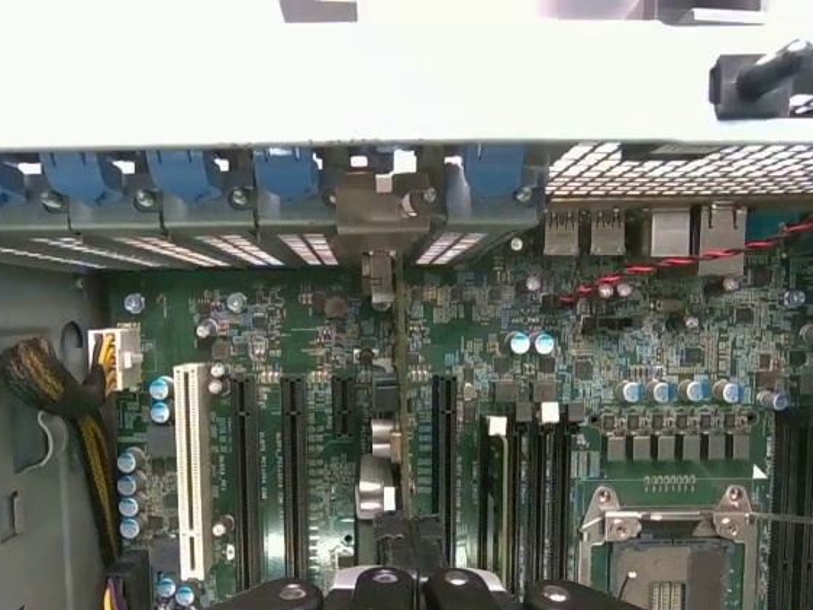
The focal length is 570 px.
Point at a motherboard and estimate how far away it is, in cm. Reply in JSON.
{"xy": [586, 441], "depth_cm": 23.6}
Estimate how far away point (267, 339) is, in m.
0.232
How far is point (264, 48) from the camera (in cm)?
8.0
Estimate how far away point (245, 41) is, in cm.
8.0
